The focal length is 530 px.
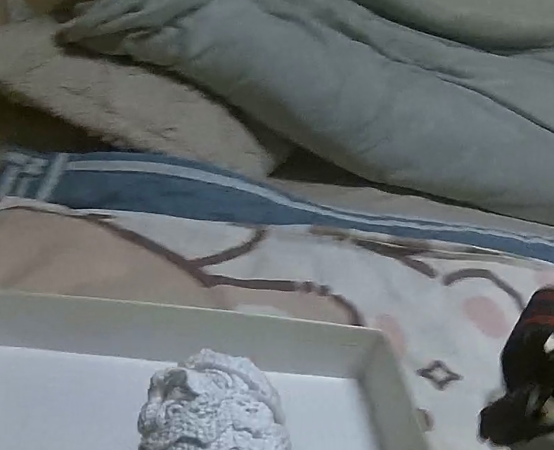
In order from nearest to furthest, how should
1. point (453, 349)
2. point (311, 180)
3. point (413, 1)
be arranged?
point (453, 349)
point (311, 180)
point (413, 1)

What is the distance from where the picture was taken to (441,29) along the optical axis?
90.3 cm

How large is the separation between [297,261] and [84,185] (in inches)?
9.17

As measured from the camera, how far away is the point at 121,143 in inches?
21.23

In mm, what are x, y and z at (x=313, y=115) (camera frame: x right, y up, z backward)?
(46, 135, -635)

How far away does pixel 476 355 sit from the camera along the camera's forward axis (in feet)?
1.421

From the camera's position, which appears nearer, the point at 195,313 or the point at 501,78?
the point at 195,313

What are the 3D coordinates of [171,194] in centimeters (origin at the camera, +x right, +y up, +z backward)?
(-10.7, 3.3, -53.6)

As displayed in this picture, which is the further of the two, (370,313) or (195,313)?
(370,313)

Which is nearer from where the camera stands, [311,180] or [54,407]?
[54,407]

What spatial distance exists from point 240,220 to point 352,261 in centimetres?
12.2

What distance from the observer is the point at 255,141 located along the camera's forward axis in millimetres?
662

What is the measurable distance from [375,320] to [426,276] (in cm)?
8.3

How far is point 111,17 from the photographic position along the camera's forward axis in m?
0.514

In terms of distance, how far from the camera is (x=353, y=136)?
65.6cm

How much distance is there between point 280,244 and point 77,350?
227 millimetres

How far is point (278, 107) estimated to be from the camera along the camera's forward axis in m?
0.626

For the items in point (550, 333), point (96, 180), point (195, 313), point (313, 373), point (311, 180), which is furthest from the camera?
point (311, 180)

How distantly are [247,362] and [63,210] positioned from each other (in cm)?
40.8

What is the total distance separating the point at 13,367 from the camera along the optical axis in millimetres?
333

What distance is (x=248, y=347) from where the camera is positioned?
376 mm

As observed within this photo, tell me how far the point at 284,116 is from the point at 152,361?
37.0 cm

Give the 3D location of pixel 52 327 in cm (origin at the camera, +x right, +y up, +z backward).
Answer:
(-16.1, -6.9, -34.8)
